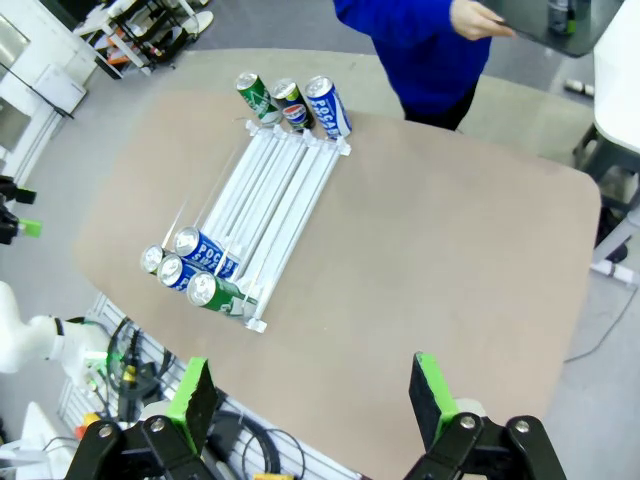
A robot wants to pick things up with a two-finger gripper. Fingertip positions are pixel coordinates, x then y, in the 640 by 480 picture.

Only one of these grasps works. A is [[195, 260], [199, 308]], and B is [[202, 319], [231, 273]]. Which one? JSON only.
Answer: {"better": "B", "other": "blocked"}

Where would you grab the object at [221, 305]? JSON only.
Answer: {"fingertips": [[207, 267], [220, 319]]}

